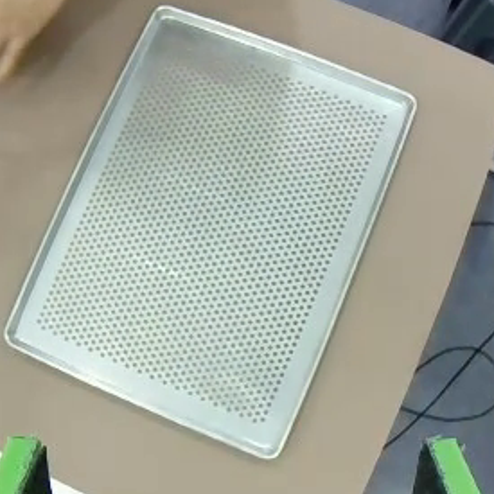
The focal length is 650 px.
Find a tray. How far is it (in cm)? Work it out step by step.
Position in the image: (214, 230)
Edge pixels: (137, 405), (287, 47)
Size in the image = sqrt((287 - 137)**2 + (405 - 47)**2) = 388 px
True size ~ 40.9 cm
Distance = focal length * true size / size in the image = 650 * 40.9 / 388 = 68.5 cm
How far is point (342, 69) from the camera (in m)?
0.66
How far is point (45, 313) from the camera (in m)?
0.66
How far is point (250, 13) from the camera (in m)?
0.69
